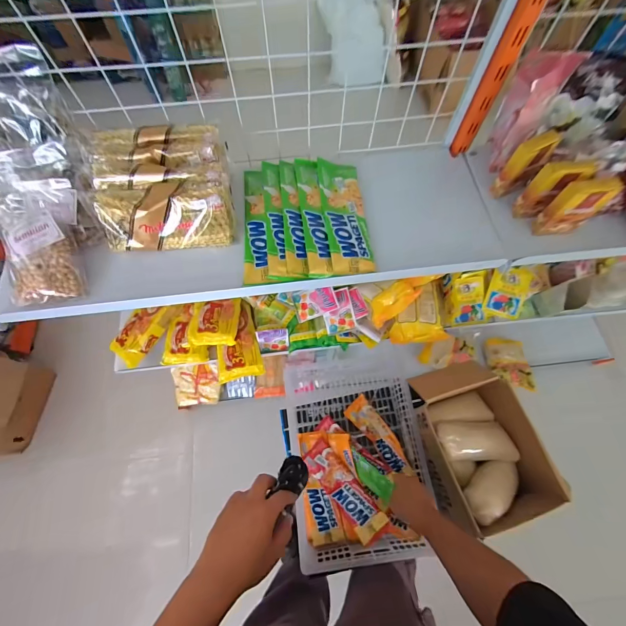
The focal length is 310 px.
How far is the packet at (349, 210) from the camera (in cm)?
56.6
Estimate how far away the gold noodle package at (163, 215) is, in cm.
52.3
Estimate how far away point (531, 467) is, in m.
0.660
